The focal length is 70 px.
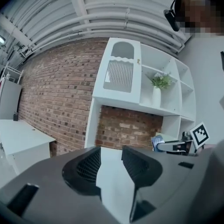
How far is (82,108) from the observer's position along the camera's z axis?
74.6 centimetres

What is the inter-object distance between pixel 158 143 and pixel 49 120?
3.976 ft

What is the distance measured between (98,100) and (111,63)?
0.305 meters

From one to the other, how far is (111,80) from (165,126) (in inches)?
27.04

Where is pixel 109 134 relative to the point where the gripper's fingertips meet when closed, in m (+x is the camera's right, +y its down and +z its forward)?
(-0.038, 0.205, 0.609)

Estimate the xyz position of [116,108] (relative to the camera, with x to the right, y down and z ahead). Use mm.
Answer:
(46, -42, 735)

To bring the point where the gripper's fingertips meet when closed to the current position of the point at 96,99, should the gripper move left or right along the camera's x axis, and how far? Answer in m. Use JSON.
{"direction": "left", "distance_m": 0.118}

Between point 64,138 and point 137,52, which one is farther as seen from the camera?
point 64,138

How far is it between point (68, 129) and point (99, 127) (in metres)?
0.398

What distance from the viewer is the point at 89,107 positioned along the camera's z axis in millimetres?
746

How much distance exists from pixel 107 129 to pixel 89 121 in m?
0.353

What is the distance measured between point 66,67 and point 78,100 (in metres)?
0.654

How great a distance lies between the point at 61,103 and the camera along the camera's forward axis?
0.756m

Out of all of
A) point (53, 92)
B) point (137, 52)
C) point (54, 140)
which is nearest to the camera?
point (137, 52)

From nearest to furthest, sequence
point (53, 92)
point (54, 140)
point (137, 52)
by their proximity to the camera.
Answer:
point (137, 52), point (54, 140), point (53, 92)

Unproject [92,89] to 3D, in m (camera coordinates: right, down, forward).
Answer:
(-0.230, -0.274, 0.760)

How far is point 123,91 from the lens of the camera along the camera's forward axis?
40.9 cm

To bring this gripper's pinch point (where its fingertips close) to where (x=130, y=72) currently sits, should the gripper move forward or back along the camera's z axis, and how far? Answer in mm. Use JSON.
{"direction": "forward", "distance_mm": 309}

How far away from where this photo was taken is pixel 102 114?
733 mm

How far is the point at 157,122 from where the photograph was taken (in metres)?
0.720

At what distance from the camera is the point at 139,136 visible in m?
0.713

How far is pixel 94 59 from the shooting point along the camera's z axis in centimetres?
79.7

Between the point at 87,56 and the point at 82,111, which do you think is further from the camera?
the point at 87,56

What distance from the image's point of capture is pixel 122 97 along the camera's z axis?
1.322 feet

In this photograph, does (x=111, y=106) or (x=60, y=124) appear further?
(x=60, y=124)

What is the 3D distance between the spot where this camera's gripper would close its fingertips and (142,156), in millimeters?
53

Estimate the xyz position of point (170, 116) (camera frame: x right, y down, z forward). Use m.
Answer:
(0.572, 0.049, 0.520)
